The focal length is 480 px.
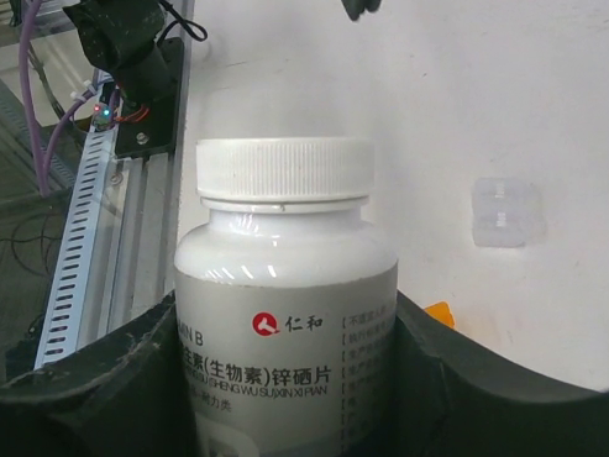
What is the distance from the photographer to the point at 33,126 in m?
0.602

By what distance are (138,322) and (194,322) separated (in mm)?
16

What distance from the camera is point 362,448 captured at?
10.1cm

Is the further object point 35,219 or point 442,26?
point 442,26

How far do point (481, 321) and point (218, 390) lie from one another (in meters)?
0.316

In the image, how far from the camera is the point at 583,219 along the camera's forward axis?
15.78 inches

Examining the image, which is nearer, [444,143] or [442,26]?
[444,143]

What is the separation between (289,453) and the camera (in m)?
0.094

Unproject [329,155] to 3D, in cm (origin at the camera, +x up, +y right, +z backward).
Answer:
(1.4, 0.5, -9.4)

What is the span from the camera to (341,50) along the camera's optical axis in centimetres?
57.2

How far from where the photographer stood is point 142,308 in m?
0.428

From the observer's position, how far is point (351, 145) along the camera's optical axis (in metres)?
0.098

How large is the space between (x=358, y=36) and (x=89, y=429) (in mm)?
585

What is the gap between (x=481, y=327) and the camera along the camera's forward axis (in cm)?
36.6

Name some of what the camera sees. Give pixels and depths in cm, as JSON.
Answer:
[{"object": "white bottle", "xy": [285, 341], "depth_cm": 9.1}]

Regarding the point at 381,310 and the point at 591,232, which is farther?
the point at 591,232

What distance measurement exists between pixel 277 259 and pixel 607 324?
1.154 ft

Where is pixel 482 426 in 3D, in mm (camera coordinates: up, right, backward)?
(-26, 23, -63)
